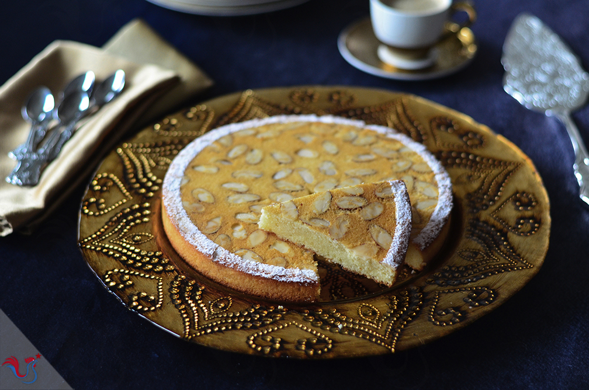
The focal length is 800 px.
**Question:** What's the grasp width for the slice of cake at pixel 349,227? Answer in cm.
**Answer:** 5.5

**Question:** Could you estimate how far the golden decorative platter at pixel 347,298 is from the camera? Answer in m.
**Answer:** 0.513

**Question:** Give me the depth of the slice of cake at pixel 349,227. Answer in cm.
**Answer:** 52.2

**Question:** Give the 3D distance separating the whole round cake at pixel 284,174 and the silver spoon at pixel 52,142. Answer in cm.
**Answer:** 18.8

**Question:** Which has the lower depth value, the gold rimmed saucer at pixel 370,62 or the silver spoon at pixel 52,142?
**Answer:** silver spoon

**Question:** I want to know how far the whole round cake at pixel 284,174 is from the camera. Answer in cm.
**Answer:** 57.8

